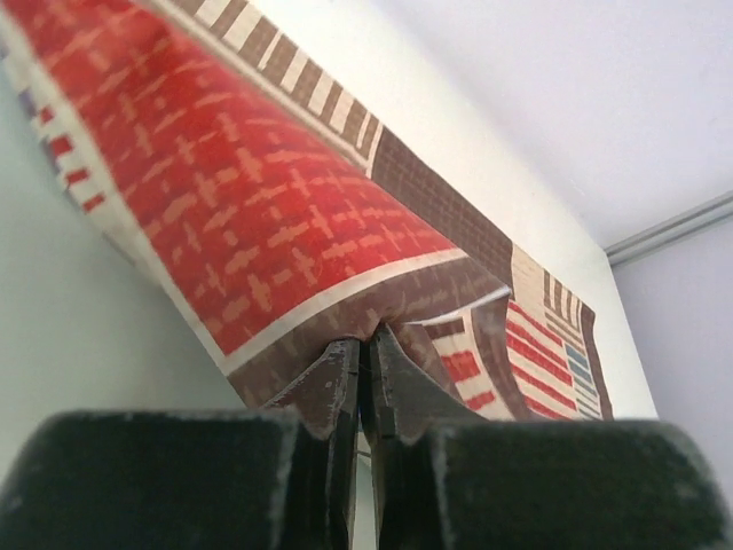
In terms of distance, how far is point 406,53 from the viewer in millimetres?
509

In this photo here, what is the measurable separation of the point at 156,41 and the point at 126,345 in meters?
0.114

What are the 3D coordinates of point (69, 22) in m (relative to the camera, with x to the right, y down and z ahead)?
(-0.112, -0.094, 0.164)

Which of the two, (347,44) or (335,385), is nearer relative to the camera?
(335,385)

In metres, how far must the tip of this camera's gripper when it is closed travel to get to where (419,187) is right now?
0.259

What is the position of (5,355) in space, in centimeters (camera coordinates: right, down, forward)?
(-11.5, 2.6, 14.0)

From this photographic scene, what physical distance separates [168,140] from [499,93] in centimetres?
53.6

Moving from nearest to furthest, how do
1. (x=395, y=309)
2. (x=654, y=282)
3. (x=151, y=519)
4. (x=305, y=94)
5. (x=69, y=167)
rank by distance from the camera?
(x=151, y=519) < (x=395, y=309) < (x=69, y=167) < (x=305, y=94) < (x=654, y=282)

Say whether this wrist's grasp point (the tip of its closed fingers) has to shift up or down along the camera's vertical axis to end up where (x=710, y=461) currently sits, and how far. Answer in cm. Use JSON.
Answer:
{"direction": "down", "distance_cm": 21.4}

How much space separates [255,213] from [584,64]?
56.8cm

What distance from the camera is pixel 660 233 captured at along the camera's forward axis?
737 mm

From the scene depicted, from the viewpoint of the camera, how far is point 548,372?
0.399 meters

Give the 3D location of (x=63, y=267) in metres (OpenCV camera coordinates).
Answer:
(-0.113, -0.003, 0.163)

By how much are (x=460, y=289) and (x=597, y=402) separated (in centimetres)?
36.3

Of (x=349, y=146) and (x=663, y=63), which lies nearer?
(x=349, y=146)

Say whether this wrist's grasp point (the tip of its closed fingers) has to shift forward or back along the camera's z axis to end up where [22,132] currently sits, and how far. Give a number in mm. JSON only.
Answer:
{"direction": "forward", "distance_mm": 24}

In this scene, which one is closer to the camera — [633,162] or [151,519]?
[151,519]

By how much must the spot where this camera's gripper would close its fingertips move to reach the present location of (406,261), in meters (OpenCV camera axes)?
(0.014, -0.021, -0.002)

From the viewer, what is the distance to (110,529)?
0.095 feet

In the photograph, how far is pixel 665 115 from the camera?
1.950 ft

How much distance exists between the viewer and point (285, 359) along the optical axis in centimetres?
12.7

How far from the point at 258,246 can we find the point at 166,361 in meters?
0.072

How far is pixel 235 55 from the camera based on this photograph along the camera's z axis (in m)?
0.287

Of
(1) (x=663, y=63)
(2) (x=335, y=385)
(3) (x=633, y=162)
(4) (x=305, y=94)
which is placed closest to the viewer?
(2) (x=335, y=385)

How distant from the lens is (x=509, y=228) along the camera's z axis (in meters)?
0.489

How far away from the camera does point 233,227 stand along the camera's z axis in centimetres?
14.0

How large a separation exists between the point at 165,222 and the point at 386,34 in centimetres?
43.2
